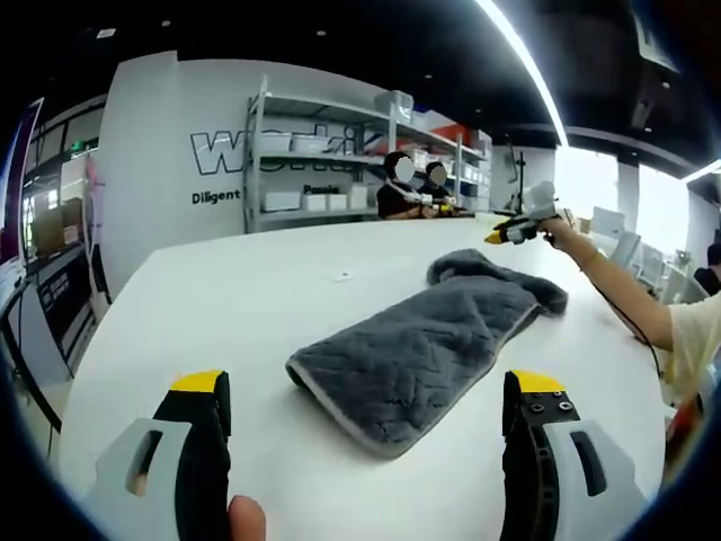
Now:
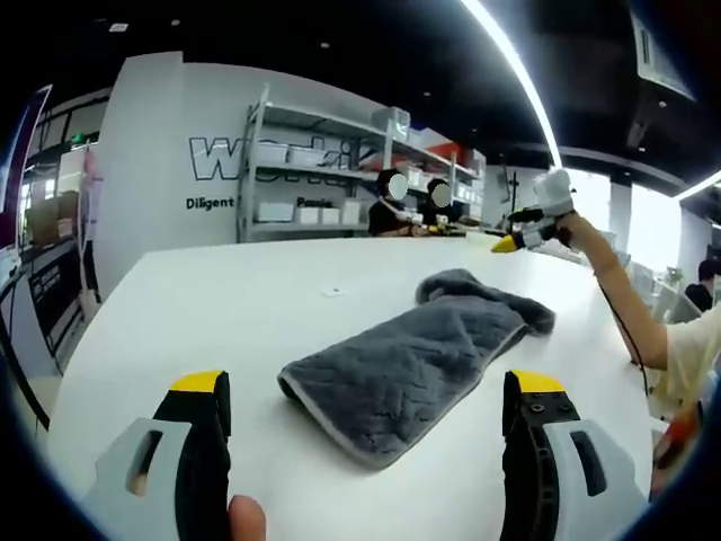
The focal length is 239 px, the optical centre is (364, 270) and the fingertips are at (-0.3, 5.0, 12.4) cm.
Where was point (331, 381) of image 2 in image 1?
[340, 368]
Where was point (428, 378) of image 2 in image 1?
[441, 361]
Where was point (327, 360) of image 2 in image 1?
[336, 346]
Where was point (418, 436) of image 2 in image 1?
[431, 423]
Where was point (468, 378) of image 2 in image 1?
[482, 361]
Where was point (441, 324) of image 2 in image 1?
[452, 305]
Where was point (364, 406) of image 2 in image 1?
[374, 394]
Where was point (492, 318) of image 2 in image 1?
[505, 298]
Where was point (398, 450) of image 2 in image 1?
[410, 438]
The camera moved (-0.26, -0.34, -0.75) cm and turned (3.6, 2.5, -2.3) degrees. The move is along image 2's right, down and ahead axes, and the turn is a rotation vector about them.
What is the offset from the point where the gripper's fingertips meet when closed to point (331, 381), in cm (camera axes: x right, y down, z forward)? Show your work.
Match in image 1: (340, 368)
Lens distortion: small
With the camera's turn undone = (340, 368) rotated by (-3.6, -2.5, 2.3) degrees = (324, 385)
Disparity in x = 324 − 331 = -7 px, too small to triangulate
Depth by eye ≈ 16.1 cm
Right of the camera ≈ -2.5 cm
Down from the camera ≈ 8.2 cm
From the fingertips = (right, down, depth) − fingertips = (-2.5, 8.2, 16.1) − (-0.3, 5.0, 12.4) = (-2.2, 3.2, 3.7) cm
Would the fingertips close on that exact spot? no
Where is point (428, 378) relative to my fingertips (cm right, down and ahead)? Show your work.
Match in image 1: (441, 361)
Lens distortion: small
With the camera's turn undone = (441, 361) rotated by (-3.6, -2.5, 2.3) degrees = (427, 380)
Disparity in y = 380 − 378 = 2 px, too small to triangulate
Depth by eye ≈ 18.6 cm
Right of the camera ≈ 5.5 cm
Down from the camera ≈ 9.3 cm
From the fingertips = (right, down, depth) − fingertips = (5.5, 9.3, 18.6) − (-0.3, 5.0, 12.4) = (5.8, 4.3, 6.2) cm
Would the fingertips close on that exact spot? no
